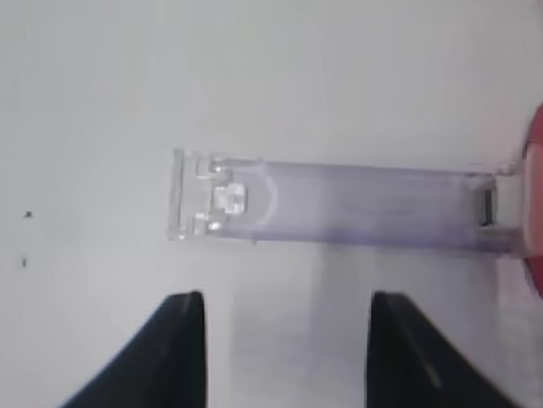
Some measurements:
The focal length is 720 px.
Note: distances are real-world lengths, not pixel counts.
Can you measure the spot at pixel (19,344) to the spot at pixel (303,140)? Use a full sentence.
The direct distance between the spot at pixel (19,344) and the spot at pixel (303,140) works out to 146 mm.
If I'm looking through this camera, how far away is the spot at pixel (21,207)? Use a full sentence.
The camera is separated from the spot at pixel (21,207) by 311 mm.
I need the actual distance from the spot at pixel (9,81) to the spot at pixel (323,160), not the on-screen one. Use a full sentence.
As the crow flies, the spot at pixel (9,81) to the spot at pixel (323,160) is 142 mm.
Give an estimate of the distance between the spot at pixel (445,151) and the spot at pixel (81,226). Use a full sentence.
A straight line from the spot at pixel (445,151) to the spot at pixel (81,226) would be 160 mm long.
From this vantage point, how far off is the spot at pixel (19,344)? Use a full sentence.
The distance between the lens and the spot at pixel (19,344) is 306 mm.
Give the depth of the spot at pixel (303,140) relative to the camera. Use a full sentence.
Measured from the camera, the spot at pixel (303,140) is 312 mm away.
